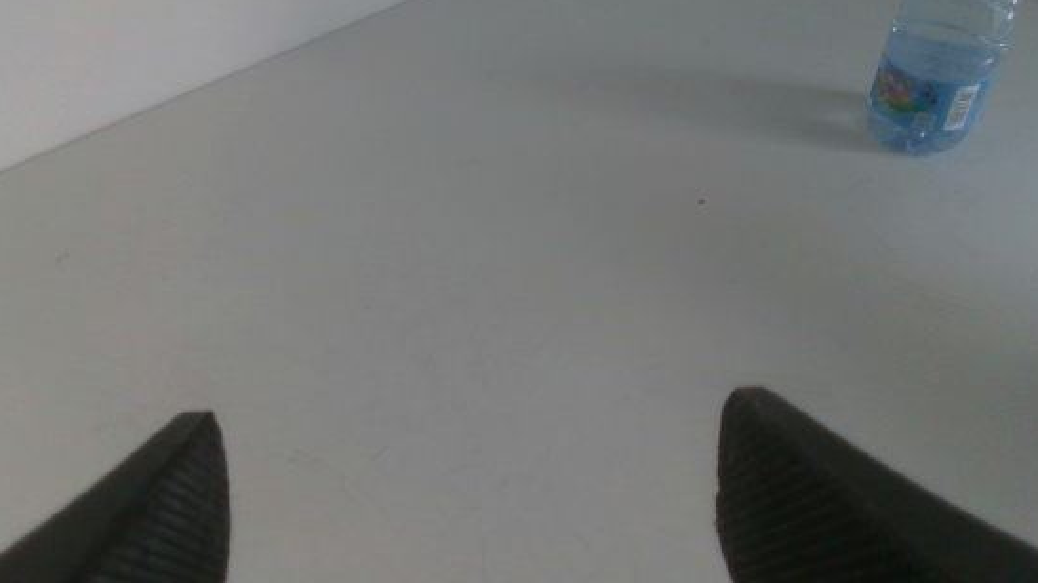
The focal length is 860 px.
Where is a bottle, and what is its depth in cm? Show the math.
Position in the image: (953, 23)
Opposite edges: (904, 0), (1006, 41)
Apparent size = √((1006 - 904)² + (41 - 0)²) = 110 px
Physical size ≈ 6.4 cm
Depth = focal length · physical size / apparent size = 860 · 6.4 / 110 = 50.0 cm
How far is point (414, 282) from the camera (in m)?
0.526
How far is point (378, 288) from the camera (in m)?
0.525
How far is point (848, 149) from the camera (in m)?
0.577
